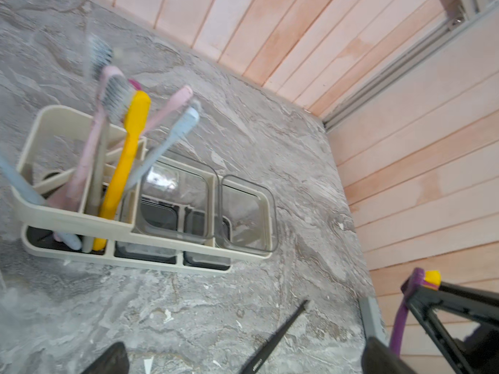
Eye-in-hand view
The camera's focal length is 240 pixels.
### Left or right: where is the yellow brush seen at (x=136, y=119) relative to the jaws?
left

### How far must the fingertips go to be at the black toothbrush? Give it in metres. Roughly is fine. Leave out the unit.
0.27

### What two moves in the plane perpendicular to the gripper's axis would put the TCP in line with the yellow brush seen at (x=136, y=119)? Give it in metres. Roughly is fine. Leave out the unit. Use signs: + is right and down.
[-0.06, -0.07]

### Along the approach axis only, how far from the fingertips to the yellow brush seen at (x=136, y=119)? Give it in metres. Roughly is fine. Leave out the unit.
0.08

